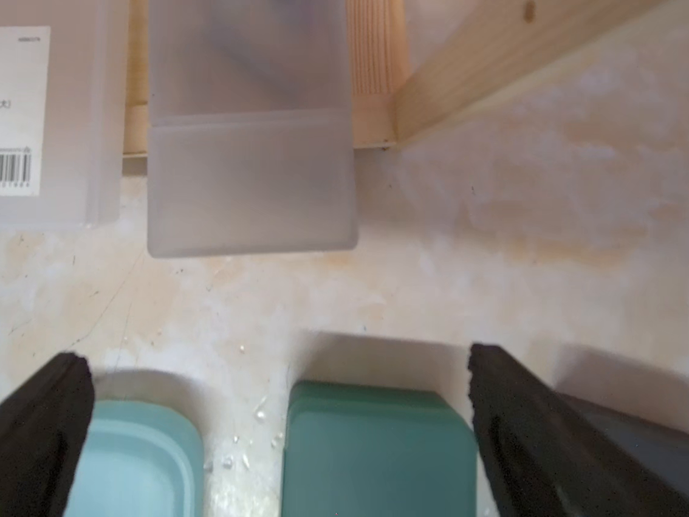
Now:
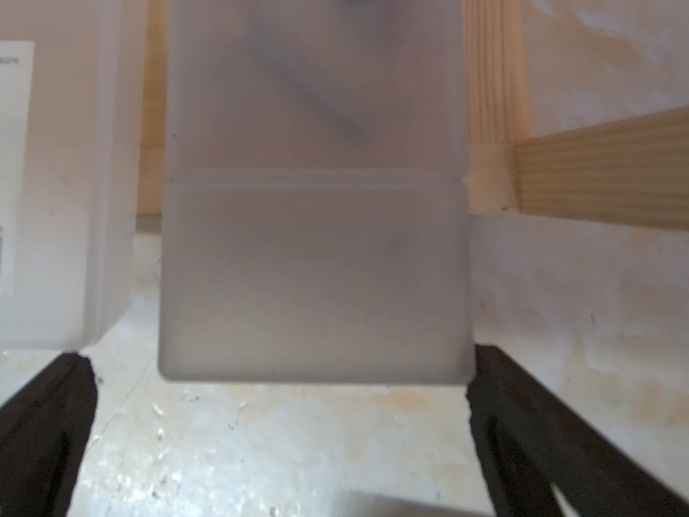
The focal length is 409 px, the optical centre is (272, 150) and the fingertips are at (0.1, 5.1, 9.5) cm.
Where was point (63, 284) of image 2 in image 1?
[72, 185]
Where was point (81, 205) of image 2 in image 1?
[84, 133]
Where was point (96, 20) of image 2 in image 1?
[92, 8]
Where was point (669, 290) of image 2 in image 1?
[529, 166]
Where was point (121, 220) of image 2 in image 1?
[111, 143]
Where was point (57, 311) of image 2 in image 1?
[68, 203]
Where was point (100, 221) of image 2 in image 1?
[96, 141]
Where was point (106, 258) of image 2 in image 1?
[101, 168]
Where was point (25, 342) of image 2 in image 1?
[49, 227]
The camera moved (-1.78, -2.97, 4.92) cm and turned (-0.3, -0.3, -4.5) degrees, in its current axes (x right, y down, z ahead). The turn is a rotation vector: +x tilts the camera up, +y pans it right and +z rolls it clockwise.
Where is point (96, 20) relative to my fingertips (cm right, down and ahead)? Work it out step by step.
In image 1: (92, 8)
Lens distortion: small, but non-square pixels can throw off triangulation
Depth ≈ 10.6 cm
Right of the camera ≈ -4.6 cm
Down from the camera ≈ -3.1 cm
Offset = (right, down, depth) - fingertips = (-4.6, -3.1, 10.6) - (0.1, 5.1, 9.5) = (-4.7, -8.2, 1.1) cm
Between the fingers? no
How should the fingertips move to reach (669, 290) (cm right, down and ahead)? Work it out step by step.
In image 1: (529, 166)
Lens distortion: small
Without the rotation = (529, 166) rotated by (0.3, 0.3, 4.5) degrees = (530, 184)
Disparity in x = 530 - 669 = -139 px
Pixels from centre = 530 - 272 = 258 px
Depth = (focal length * move right - pixels from centre * move ahead) / disparity = (409 * (-1.78) - 258 * 4.92) / (-139) = (-728.02 - 1269.36) / (-139) = -1997.38 / (-139) = 14.4 cm
Right of the camera ≈ 14.0 cm
Down from the camera ≈ 4.6 cm
Offset = (right, down, depth) - fingertips = (14.0, 4.6, 14.4) - (0.1, 5.1, 9.5) = (13.9, -0.5, 4.9) cm
Between the fingers? no
